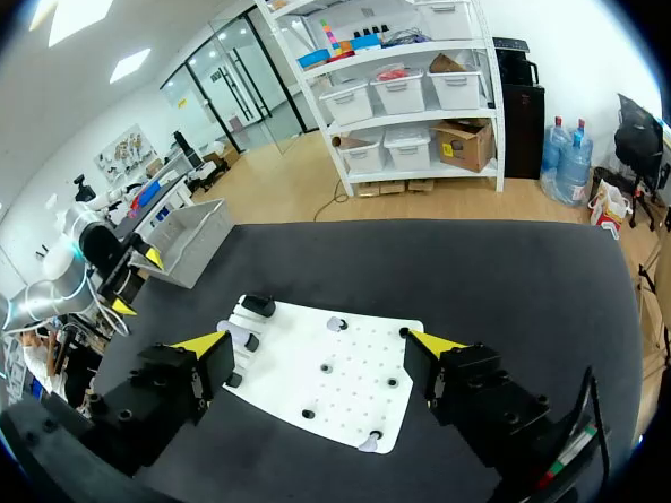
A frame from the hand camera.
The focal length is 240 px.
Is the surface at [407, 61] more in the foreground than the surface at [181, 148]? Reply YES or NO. YES
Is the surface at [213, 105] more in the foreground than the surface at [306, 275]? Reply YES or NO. NO
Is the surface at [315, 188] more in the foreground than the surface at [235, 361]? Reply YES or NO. NO
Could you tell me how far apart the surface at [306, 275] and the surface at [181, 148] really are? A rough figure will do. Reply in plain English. Roughly 14 feet.
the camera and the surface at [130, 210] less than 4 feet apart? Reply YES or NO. NO
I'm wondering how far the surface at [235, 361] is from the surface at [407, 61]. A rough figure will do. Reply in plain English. Roughly 6 feet.
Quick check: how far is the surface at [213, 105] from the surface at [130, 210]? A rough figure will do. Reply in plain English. Approximately 10 feet.
